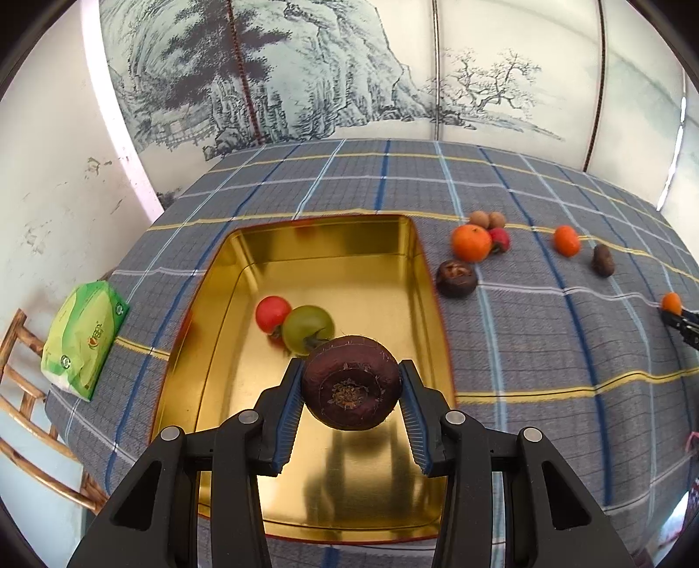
whats closer to the camera the gold tin tray seen at <323, 244> or the dark purple-brown fruit seen at <351, 381>
A. the gold tin tray B. the dark purple-brown fruit
B.
Estimate, in the real 3D scene, the distance from the spot at <164, 381> to the dark purple-brown fruit seen at <351, 381>.
A. 1.4 cm B. 6.2 cm C. 13.0 cm D. 2.9 cm
C.
The desk seen at <545, 349> vs the spot at <458, 184>, which is nearer the lens?
A. the spot at <458, 184> B. the desk seen at <545, 349>
B.
How far away does the spot at <144, 447> sit from the point where this was shot?
A. 14.8 cm B. 7.3 cm C. 29.6 cm
A.
The spot at <176, 379> vs the spot at <365, 179>: is the first one farther from the camera?
A. Yes B. No
B.
Which lies at a shorter distance from the camera: the spot at <231, 271> or the spot at <164, 381>?
A. the spot at <231, 271> B. the spot at <164, 381>
B.
At what distance from the camera does the spot at <477, 400> appear?
A. 16.4 cm B. 9.0 cm
A.
